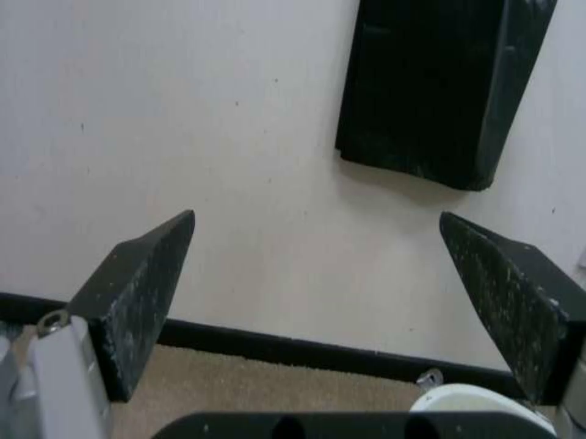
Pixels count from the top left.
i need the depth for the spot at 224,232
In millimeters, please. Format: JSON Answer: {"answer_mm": 577}
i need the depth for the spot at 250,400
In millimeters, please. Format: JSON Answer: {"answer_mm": 616}
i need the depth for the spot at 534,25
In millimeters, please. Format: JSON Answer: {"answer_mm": 421}
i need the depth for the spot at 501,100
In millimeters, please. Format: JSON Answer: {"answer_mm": 455}
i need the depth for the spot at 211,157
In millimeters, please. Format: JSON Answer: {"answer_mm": 523}
